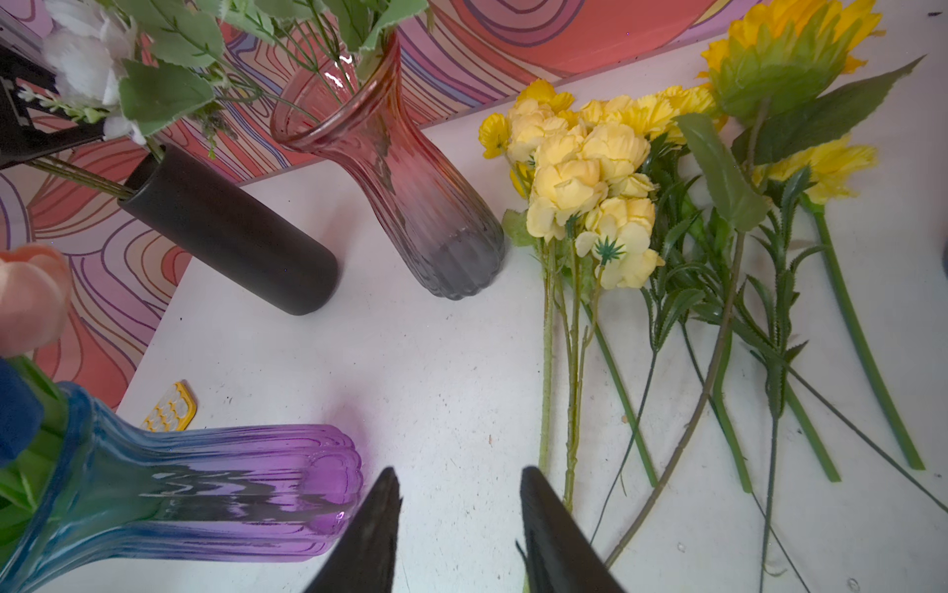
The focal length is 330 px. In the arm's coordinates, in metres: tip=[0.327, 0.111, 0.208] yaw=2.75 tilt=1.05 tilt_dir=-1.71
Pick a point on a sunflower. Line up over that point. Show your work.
Sunflower: pixel (791, 55)
Going straight down, the gripper lands at: (561, 498)
Error right in the image ≈ 0.191 m
Error up in the image ≈ 0.227 m
Image right, in the arm's axes = (cos(yaw), sin(yaw)) = (cos(2.75), sin(2.75)) = (-0.924, 0.382)
Image up, in the arm's axes = (-sin(yaw), cos(yaw)) = (-0.382, -0.924)
Move = error right × image right + error up × image up = 0.191 × (-0.924, 0.382) + 0.227 × (-0.382, -0.924) = (-0.263, -0.137) m
New position = tip + move = (0.327, 0.111) + (-0.263, -0.137) = (0.064, -0.026) m
Distance to move = √((-0.263)² + (-0.137)²) = 0.297 m
Lined up to begin with (within 0.02 m)? 0.297 ≥ 0.02, so no
